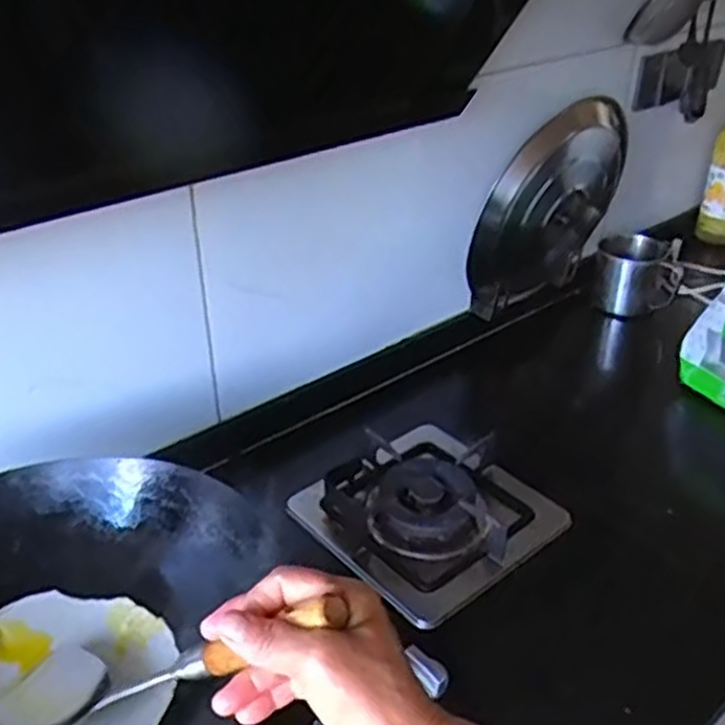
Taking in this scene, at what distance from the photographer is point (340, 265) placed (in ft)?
3.59

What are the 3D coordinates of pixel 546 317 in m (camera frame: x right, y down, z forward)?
(0.313, -0.076, 1.326)

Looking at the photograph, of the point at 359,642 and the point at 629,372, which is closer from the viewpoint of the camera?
the point at 359,642

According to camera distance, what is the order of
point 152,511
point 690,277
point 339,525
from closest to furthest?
point 152,511 < point 339,525 < point 690,277

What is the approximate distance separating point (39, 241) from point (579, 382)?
922 millimetres

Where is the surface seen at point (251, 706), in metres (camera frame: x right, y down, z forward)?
(-0.060, 0.186, 0.423)

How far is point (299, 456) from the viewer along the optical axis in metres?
1.28

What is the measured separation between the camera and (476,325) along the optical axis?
3.984ft

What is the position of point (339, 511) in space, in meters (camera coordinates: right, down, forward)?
(-0.026, 0.165, 0.869)

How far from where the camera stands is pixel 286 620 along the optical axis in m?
0.40

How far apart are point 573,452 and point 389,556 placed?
0.68 metres

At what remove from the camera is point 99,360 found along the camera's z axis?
0.83 m

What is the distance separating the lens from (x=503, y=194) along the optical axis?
1065 millimetres

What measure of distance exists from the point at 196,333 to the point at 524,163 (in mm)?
510

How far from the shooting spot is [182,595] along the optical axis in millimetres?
683

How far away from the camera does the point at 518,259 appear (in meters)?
1.16

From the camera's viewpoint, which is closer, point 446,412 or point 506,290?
point 506,290

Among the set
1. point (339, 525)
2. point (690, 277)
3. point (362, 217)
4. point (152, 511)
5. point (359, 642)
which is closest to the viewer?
point (359, 642)

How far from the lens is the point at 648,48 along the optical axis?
1127mm

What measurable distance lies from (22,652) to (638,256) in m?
1.04

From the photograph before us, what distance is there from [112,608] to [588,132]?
0.86m

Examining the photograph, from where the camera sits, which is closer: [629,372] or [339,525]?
[339,525]

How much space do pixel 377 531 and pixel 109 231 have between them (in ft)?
1.39
